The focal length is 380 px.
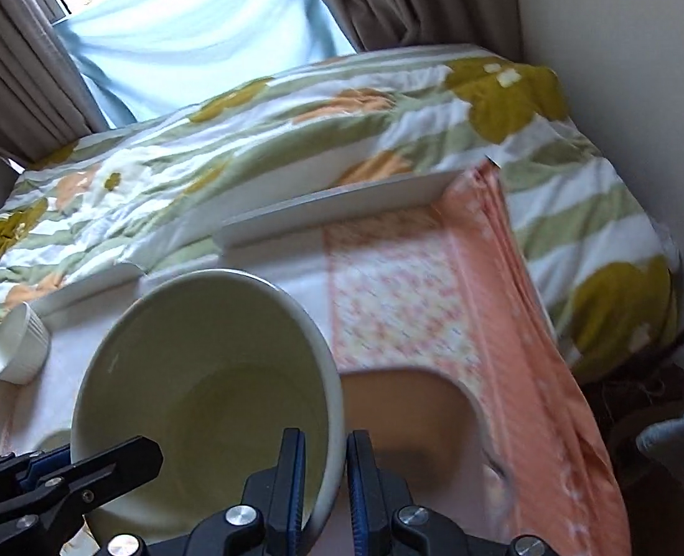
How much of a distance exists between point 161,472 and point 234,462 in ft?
0.109

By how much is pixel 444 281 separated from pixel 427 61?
0.870 meters

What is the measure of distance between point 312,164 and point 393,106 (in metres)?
0.294

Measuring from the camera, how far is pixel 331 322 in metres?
0.308

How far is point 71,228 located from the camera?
94.1 cm

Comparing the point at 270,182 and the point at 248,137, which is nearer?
the point at 270,182

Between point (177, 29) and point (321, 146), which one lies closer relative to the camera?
point (321, 146)

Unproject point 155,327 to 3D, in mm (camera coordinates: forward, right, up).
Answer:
(139, -74, -18)

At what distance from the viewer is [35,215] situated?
100.6cm

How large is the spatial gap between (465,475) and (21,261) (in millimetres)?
1244

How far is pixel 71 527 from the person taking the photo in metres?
0.074

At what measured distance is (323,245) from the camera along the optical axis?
1.175ft

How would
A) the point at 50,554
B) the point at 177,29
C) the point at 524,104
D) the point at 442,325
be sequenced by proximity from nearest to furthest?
the point at 50,554, the point at 442,325, the point at 524,104, the point at 177,29

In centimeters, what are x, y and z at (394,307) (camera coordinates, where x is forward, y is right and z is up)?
(30.1, 4.2, -2.3)

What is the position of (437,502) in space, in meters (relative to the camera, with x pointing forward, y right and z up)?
(0.201, 0.061, -0.135)

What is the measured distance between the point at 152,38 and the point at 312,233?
4.551 ft

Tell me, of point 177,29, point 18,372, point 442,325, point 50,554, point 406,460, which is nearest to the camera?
point 50,554

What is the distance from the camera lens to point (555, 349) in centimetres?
20.6

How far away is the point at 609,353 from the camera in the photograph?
418 millimetres

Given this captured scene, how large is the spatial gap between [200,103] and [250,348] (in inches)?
50.05

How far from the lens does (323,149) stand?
2.266 ft

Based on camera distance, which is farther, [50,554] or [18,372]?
[18,372]

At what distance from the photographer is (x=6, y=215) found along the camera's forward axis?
1.011m
